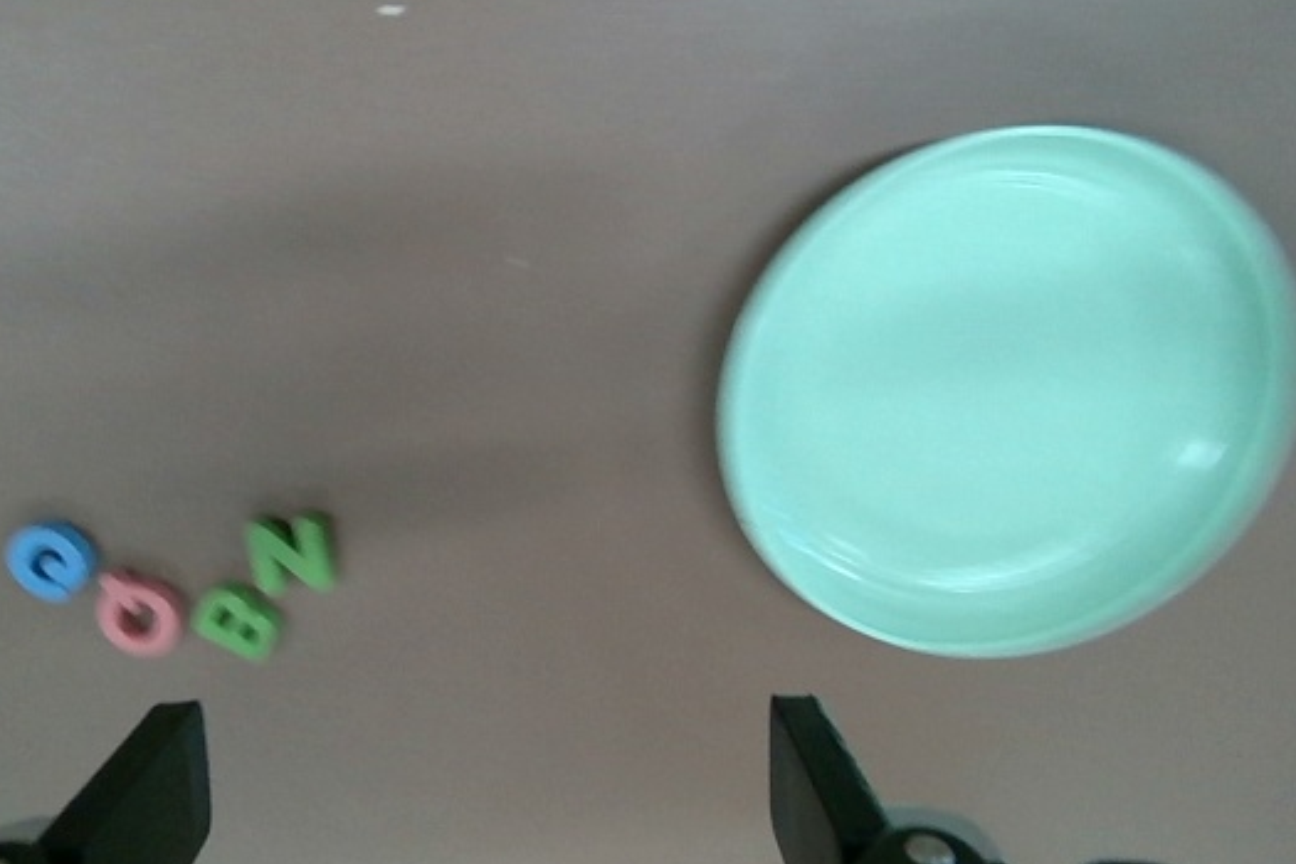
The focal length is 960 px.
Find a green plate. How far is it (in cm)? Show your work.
Position in the image: (1015, 369)
Edges: (1012, 129), (1012, 652)
Span in pixels = 652 - 129 = 523 px
Real span ≈ 19.6 cm
Distance from the camera = focal length × real span / span in pixels = 960 × 19.6 / 523 = 36.0 cm
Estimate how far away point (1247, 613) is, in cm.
38.3
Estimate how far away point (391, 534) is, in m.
0.38
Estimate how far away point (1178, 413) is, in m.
0.35
